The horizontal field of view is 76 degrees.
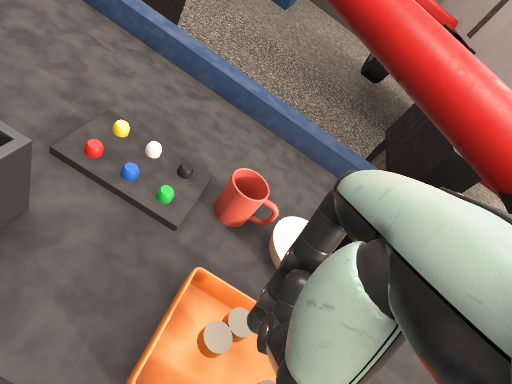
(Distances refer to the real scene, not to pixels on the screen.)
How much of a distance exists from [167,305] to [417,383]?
1.502 feet

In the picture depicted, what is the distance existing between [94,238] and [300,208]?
0.410 m

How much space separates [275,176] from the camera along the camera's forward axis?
0.726 metres

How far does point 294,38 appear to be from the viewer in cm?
415.0

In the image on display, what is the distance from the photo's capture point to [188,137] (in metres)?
0.661

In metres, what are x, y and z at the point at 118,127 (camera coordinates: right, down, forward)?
(-0.228, -0.107, 0.539)

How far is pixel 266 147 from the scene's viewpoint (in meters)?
0.778

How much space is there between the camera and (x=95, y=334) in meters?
0.373

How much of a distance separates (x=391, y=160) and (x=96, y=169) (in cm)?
144.2

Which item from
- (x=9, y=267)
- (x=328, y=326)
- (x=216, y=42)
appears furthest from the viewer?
(x=216, y=42)

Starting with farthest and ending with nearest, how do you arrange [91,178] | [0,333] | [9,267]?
[91,178], [9,267], [0,333]

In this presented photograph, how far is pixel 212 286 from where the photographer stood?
1.480ft

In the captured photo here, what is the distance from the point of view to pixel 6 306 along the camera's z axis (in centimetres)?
34.9

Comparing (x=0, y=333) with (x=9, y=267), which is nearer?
(x=0, y=333)

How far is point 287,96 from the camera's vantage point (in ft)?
9.880

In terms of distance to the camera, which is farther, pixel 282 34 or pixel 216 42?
pixel 282 34

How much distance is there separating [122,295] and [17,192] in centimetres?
17.2

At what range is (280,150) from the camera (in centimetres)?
80.1

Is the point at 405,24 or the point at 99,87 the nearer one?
the point at 99,87

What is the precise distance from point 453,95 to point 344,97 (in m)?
3.087

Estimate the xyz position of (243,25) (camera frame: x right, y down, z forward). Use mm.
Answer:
(-137, -1821, 3551)

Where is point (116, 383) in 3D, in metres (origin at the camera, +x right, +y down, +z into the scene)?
(-0.153, 0.209, 0.355)

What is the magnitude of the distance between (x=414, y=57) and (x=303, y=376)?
38.94 inches
